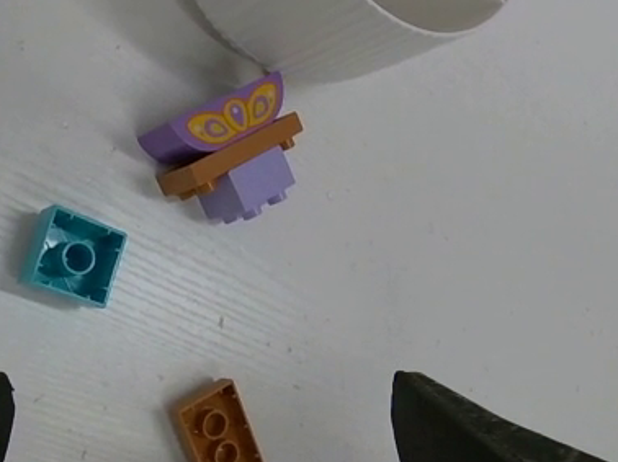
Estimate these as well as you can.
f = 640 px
What's the approach-axis offset to the bright orange lego located at (214, 433) from the fingertips? Use a full sentence. Along where the gripper points, the separation between its tips and the bright orange lego located at (214, 433) is 6.2 cm.
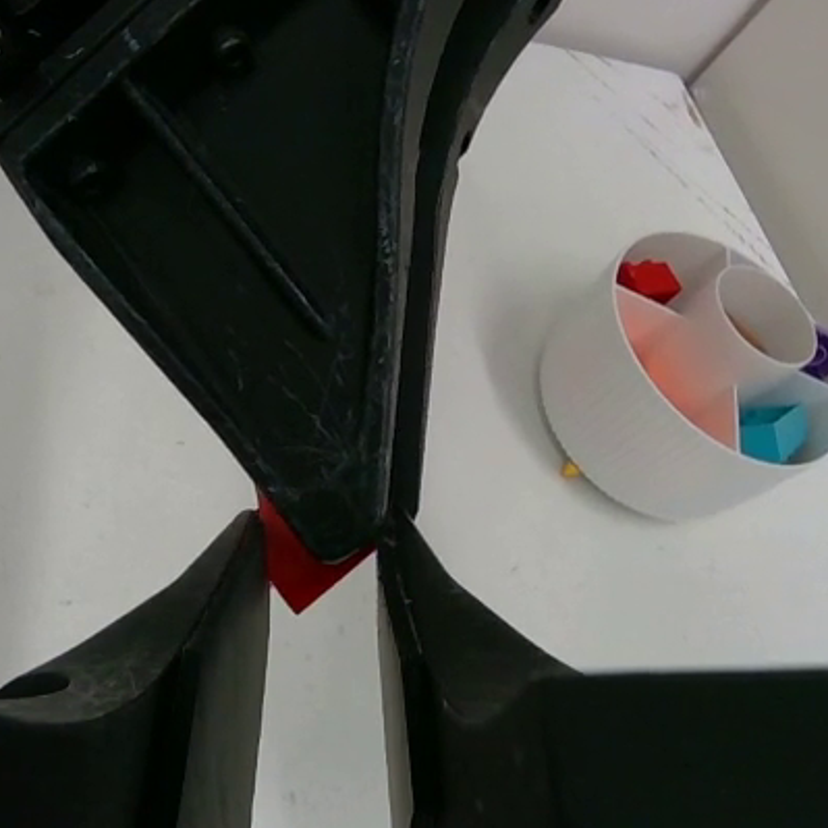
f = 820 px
What's the approach-axis offset to the white divided dish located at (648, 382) from the fingertips? Use a full sentence. Along where the gripper points, the separation between its tips and the white divided dish is 18.2 cm.
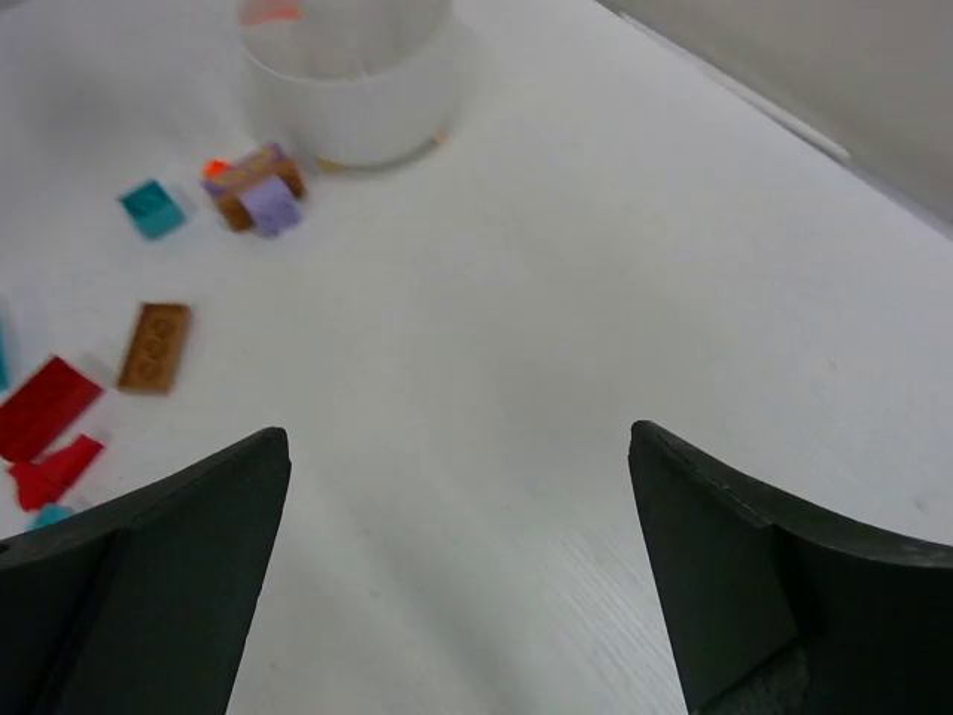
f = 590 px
What's the approach-axis offset to the small teal lego located at (154, 212) from the fingertips? Use a full sentence. Along where the gripper points, the separation between its tips and the small teal lego located at (154, 212) is 27.8 cm.
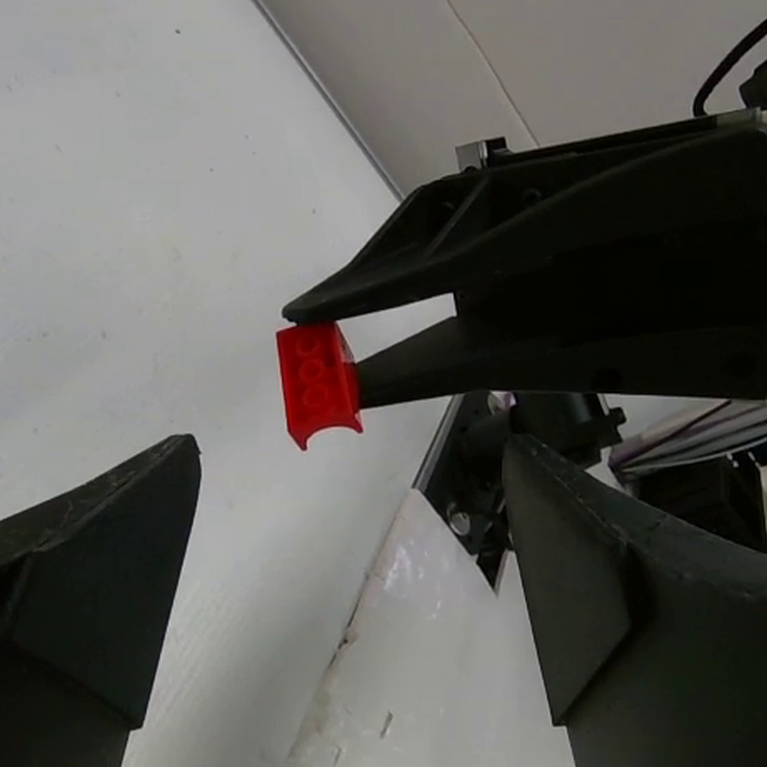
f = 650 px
What's the approach-axis offset to the red lego brick from the fingertips? Use a full sentence. Along where the gripper points, the separation between its tips and the red lego brick is 1.4 cm.
